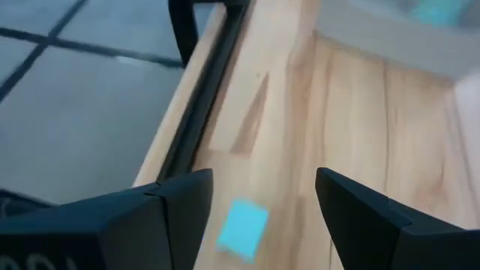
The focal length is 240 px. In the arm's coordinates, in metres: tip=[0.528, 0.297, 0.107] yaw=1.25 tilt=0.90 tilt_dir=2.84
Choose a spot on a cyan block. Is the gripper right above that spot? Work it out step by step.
Cyan block: pixel (238, 239)
Going straight down, the gripper lands at: (258, 226)
Error right in the image ≈ -0.016 m
Error up in the image ≈ -0.010 m
Image right, in the arm's axes = (cos(yaw), sin(yaw)) = (cos(1.25), sin(1.25)) = (0.315, 0.949)
Image up, in the arm's axes = (-sin(yaw), cos(yaw)) = (-0.949, 0.315)
Move = error right · image right + error up · image up = -0.016 · (0.315, 0.949) + (-0.010) · (-0.949, 0.315) = (0.004, -0.018) m
New position = tip + move = (0.528, 0.297) + (0.004, -0.018) = (0.532, 0.279) m
Distance to move = √(0.004² + (-0.018)²) = 0.018 m
Lined up (within 0.02 m)? 0.018 < 0.02, so yes
